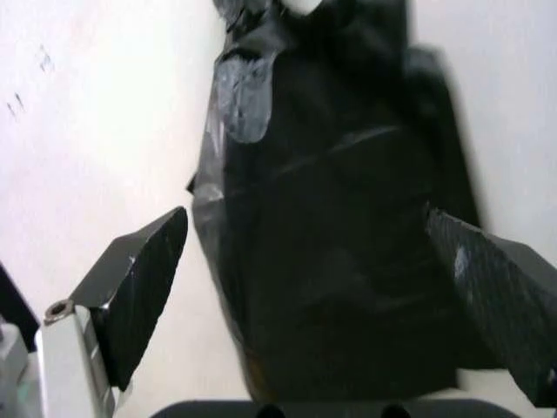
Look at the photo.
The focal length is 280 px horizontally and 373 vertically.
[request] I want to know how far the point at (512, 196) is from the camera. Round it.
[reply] 27 cm.
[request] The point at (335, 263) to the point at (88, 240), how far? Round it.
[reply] 44 cm.
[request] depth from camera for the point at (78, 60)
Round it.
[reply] 39 cm.
